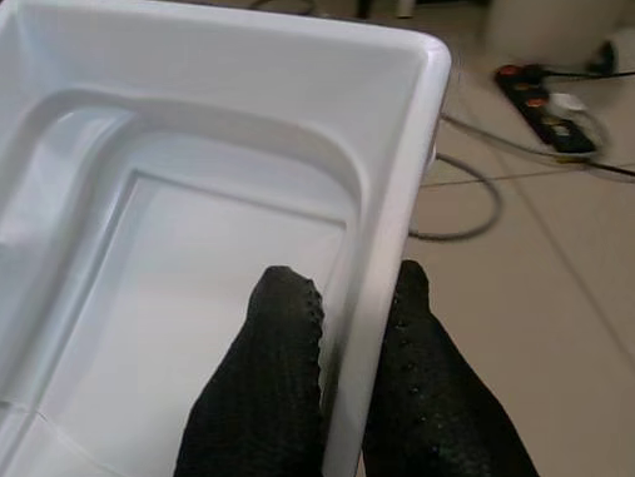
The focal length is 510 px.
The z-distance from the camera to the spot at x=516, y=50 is 92 centimeters.
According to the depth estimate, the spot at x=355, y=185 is 12 centimeters from the camera.
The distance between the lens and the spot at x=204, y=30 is 11 centimeters.
